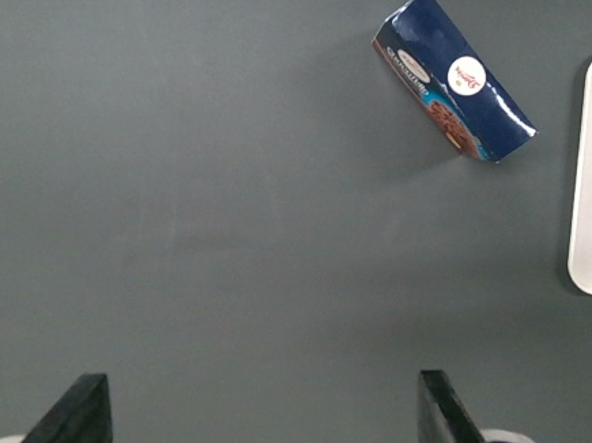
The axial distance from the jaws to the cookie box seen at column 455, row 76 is 30.6 cm.
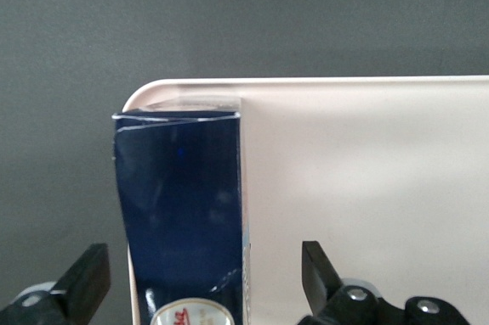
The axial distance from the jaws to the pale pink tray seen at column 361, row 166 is 6.7 cm.
